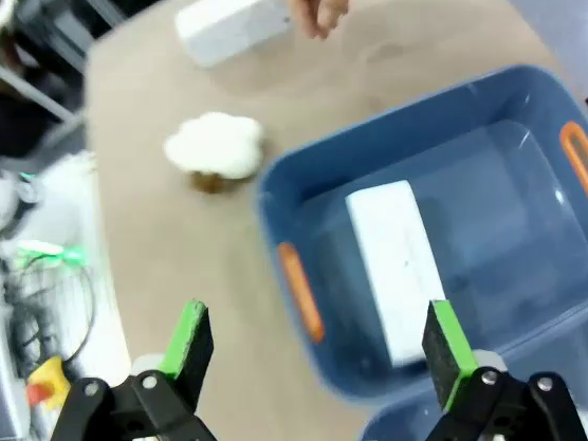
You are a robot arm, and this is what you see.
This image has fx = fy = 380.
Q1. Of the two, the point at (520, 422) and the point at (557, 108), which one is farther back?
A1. The point at (557, 108)

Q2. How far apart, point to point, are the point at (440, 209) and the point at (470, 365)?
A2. 26.3 cm

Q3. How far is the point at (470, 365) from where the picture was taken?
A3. 9.4 cm

